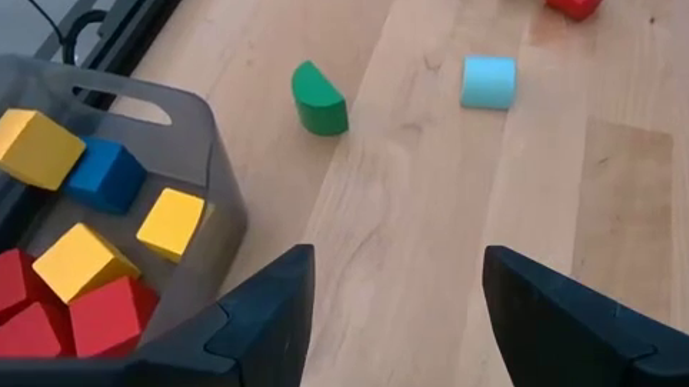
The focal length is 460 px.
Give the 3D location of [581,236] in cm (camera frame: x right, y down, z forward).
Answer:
(12.5, 2.3, 24.1)

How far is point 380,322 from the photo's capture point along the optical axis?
231mm

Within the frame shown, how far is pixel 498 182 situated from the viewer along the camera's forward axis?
261 mm

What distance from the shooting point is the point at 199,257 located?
21.1 cm

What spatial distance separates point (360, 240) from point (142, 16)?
0.221m

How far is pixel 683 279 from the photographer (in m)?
0.226

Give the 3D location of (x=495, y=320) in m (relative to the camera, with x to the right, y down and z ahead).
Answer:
(0.032, 0.027, 0.099)

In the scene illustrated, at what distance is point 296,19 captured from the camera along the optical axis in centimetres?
33.5

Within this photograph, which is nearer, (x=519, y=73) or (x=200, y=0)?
(x=519, y=73)

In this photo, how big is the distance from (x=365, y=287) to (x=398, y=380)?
4.8 cm

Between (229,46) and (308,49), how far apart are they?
5.7cm

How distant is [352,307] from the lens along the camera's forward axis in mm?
236

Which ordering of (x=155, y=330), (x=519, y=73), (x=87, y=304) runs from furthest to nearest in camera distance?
(x=519, y=73), (x=87, y=304), (x=155, y=330)

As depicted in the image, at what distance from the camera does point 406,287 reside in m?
0.238

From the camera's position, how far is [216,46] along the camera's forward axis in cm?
33.0

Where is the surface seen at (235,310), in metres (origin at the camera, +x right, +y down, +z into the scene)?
(-0.017, 0.019, 0.074)

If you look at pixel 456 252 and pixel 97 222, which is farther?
pixel 97 222

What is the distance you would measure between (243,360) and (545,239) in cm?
21.8

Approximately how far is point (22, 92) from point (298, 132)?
0.147 m

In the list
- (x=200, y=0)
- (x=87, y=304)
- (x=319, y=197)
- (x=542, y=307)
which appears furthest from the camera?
(x=200, y=0)

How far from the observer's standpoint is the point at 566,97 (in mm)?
282

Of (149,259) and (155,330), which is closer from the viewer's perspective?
(155,330)

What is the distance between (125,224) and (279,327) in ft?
0.740
